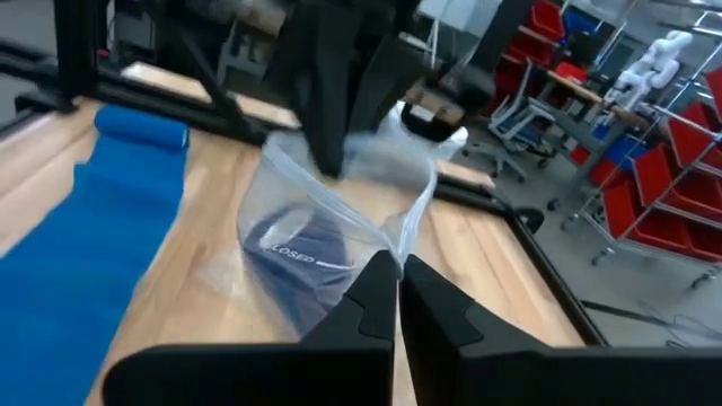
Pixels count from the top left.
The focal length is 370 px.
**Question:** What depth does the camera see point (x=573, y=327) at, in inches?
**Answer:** 19.6

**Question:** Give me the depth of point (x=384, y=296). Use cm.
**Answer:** 7.5

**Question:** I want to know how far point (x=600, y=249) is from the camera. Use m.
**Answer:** 2.754

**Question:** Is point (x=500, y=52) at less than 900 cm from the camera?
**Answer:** yes

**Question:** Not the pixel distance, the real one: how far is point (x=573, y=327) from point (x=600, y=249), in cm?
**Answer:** 272.9

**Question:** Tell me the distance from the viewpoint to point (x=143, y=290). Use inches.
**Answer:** 12.3

